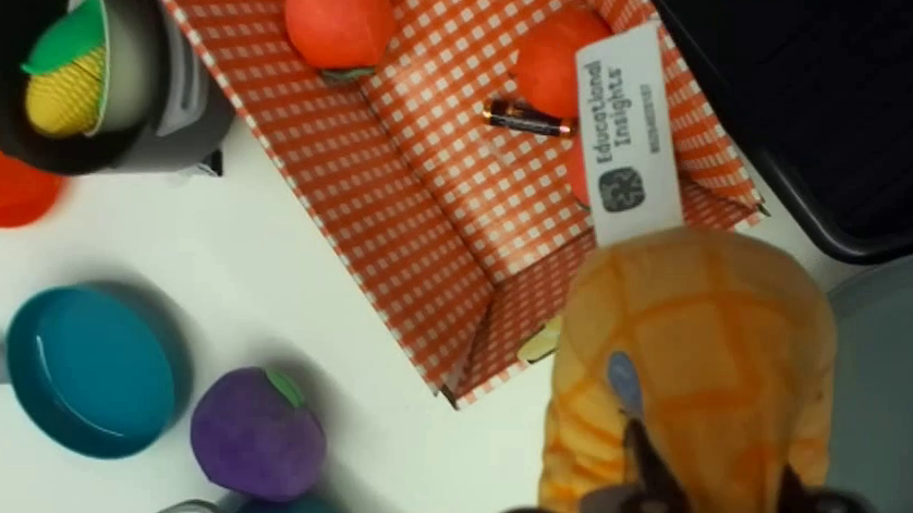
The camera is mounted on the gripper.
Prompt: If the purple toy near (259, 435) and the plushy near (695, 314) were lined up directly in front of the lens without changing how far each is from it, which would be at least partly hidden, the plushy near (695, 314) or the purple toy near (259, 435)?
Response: the purple toy

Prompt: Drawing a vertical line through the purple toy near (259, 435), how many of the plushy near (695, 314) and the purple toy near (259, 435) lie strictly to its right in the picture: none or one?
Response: one

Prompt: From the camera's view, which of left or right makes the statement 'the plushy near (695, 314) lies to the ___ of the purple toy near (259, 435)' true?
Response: right

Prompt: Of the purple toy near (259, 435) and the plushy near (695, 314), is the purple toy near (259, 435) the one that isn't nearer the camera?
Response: yes

